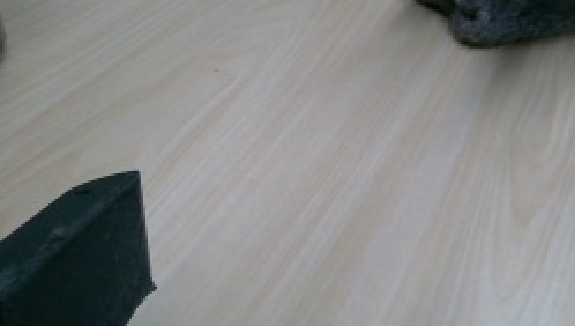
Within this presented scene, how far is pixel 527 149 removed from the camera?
244mm

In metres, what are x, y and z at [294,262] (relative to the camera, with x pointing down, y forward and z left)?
(0.039, 0.196, -0.003)

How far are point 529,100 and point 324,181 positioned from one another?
0.14 meters

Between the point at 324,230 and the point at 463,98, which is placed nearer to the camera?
the point at 324,230

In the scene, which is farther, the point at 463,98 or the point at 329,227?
the point at 463,98

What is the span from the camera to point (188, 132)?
0.24 m

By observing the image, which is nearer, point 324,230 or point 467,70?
point 324,230

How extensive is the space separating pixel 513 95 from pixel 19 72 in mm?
264

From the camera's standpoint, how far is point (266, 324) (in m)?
0.18

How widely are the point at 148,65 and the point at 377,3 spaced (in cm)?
15.6

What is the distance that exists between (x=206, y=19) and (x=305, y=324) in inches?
7.93

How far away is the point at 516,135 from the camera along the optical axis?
0.25 meters

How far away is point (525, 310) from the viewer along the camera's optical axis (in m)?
0.18

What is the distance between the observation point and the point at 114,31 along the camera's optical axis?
295mm

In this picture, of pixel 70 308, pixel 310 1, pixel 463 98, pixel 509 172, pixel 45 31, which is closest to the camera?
pixel 70 308

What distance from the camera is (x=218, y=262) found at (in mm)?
195

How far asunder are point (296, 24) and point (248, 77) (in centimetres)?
6.1

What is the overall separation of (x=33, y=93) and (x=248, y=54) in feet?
0.36

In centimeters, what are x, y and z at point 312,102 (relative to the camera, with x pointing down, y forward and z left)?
(-3.1, 26.1, -1.4)

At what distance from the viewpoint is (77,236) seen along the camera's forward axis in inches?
2.89

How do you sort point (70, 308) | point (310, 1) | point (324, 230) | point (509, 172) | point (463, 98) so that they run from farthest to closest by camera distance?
point (310, 1) > point (463, 98) > point (509, 172) > point (324, 230) > point (70, 308)

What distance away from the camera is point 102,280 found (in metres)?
0.08

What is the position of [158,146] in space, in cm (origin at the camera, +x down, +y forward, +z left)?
(-0.7, 23.5, 5.8)
